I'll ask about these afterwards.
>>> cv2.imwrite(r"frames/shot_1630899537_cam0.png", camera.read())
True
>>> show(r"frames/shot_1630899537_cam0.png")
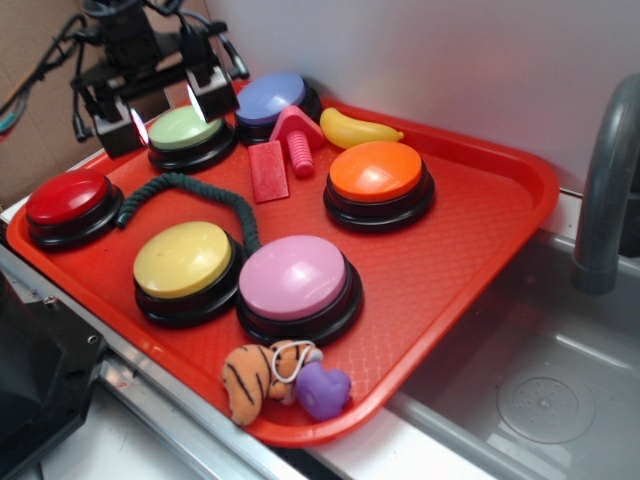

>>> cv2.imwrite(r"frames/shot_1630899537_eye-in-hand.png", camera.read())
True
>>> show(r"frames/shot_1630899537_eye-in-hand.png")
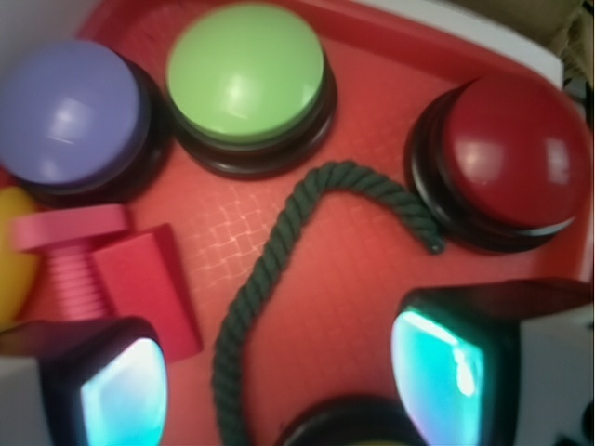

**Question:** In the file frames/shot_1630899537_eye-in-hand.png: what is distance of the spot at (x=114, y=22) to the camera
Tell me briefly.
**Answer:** Estimated at 0.181 m.

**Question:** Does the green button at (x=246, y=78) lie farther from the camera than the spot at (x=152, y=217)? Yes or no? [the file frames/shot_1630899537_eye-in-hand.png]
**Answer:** no

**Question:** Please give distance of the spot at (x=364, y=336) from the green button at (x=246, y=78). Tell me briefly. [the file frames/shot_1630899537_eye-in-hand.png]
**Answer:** I'd say 0.126 m.

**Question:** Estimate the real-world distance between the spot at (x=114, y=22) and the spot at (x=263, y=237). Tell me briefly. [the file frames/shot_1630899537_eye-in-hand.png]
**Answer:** It comes to 0.169 m.

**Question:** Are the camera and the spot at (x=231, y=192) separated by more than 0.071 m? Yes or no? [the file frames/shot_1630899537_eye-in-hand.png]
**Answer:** yes

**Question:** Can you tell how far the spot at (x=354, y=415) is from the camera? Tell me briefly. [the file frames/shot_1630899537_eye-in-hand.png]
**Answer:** That's 0.121 m.

